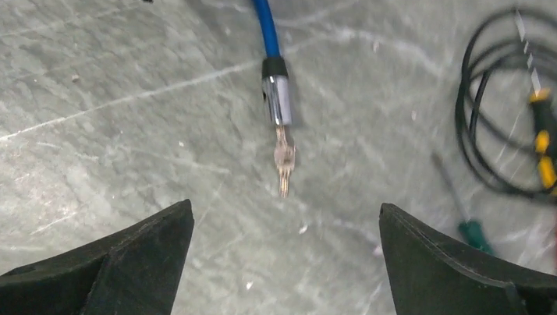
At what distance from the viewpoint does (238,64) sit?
30.6cm

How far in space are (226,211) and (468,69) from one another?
0.271 m

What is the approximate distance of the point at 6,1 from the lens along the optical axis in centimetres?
28.4

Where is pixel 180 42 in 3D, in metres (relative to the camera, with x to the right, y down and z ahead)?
(-0.084, -0.099, 0.300)

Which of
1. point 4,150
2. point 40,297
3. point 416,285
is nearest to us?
point 40,297

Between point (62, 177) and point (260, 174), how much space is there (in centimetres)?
16.0

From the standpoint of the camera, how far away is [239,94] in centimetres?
30.4

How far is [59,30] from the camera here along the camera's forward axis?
0.945ft

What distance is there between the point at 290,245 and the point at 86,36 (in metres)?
0.246

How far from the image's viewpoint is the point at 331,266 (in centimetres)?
30.4

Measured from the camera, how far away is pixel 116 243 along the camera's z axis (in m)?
0.096

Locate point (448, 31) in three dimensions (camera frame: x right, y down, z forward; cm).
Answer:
(17.4, -12.8, 33.7)

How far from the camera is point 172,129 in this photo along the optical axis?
0.294 meters

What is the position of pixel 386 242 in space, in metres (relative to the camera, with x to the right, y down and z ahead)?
(0.044, 0.034, 0.133)

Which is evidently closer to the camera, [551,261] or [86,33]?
[86,33]

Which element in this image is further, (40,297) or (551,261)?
(551,261)

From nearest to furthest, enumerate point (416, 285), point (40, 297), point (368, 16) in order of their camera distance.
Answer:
1. point (40, 297)
2. point (416, 285)
3. point (368, 16)

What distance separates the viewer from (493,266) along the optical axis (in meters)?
0.076

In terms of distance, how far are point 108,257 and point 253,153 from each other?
0.218 meters

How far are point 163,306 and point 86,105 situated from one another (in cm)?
22.5

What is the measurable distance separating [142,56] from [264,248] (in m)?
0.195

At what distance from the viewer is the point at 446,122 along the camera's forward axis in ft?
1.080

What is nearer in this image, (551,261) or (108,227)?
(108,227)
